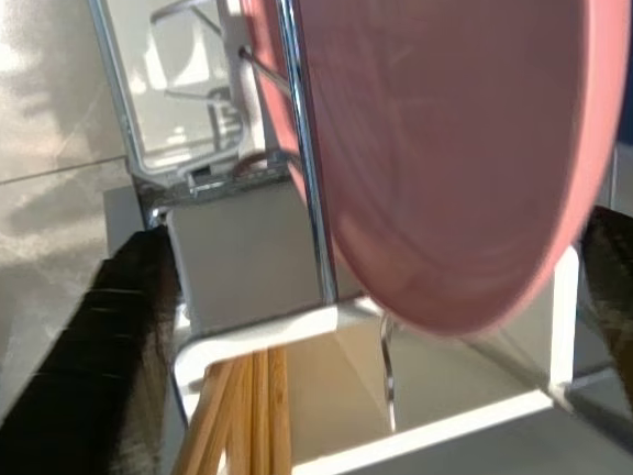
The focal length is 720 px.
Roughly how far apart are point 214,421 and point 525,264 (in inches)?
4.65

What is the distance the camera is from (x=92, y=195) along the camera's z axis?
76.7 centimetres

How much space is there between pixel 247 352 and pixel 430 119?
99mm

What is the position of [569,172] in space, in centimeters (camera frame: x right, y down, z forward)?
(4.7, -1.2, 13.4)

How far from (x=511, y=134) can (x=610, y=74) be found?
3.2cm

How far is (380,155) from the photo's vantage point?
21.5cm

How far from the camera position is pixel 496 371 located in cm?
27.7

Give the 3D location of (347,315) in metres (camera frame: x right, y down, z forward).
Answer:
(0.010, 0.025, 0.234)

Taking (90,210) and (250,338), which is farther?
(90,210)

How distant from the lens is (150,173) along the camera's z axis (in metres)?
0.580

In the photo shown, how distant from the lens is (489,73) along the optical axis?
0.531 ft

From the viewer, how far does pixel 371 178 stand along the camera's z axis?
221 mm

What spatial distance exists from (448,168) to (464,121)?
14 mm

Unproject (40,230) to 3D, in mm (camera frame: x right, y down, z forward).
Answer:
(-296, -8, 768)

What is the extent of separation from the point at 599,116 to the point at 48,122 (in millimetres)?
684

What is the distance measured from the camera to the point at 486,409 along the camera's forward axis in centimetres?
27.4

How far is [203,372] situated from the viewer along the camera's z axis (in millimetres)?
226

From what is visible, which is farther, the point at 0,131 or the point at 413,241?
the point at 0,131

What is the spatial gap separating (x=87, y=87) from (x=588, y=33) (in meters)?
0.668

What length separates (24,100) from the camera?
71.1 centimetres
